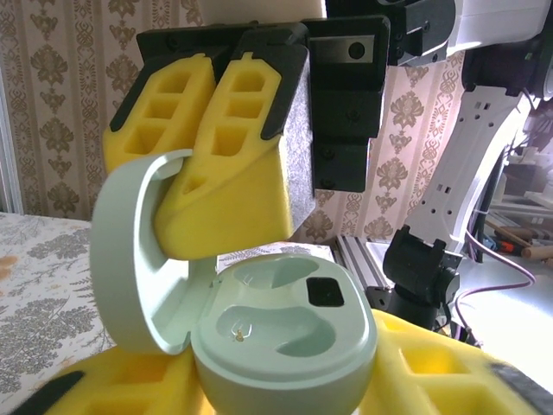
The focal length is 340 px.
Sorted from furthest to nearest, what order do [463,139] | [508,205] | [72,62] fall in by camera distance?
1. [508,205]
2. [72,62]
3. [463,139]

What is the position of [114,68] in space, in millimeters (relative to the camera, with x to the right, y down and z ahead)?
(-318, -269, 643)

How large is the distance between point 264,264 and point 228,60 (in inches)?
2.93

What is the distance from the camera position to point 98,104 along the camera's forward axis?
2.183ft

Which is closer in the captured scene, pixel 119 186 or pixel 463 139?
pixel 119 186

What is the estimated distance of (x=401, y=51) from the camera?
20.8 cm

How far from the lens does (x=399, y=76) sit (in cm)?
65.6

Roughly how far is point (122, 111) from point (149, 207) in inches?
1.83

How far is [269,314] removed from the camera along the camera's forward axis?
0.081 m

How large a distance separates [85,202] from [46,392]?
30.63 inches

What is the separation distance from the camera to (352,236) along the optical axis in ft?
2.526

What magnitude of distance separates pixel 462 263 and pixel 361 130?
69.0 centimetres

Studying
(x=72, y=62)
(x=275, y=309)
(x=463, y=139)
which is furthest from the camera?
(x=72, y=62)

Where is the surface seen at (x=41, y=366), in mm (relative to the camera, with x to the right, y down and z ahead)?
(-254, 169, 356)

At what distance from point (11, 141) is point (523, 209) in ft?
4.530

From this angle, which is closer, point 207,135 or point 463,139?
point 207,135

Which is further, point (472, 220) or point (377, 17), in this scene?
point (472, 220)

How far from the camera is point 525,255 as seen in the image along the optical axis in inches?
30.68

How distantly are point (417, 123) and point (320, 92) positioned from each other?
632 mm

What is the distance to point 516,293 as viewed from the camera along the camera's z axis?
625 millimetres

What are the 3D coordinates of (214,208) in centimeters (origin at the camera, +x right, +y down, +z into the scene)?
(-1.6, 0.0, 8.1)

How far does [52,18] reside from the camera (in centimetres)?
61.3

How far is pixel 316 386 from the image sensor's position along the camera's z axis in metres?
0.064
